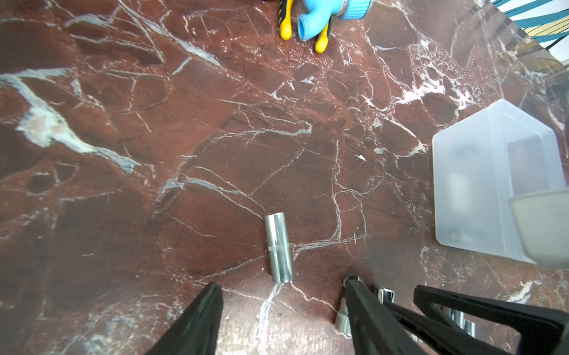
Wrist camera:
will need to grip the shiny chrome cylindrical socket seen at (275, 223), how wide is it
a: 17 mm
b: 29 mm
c: 51 mm
d: 89 mm
Answer:
a: 17 mm
Find the depth of the shiny chrome cylindrical socket seen at (275, 223).
a: 74 mm
b: 152 mm
Answer:
b: 152 mm
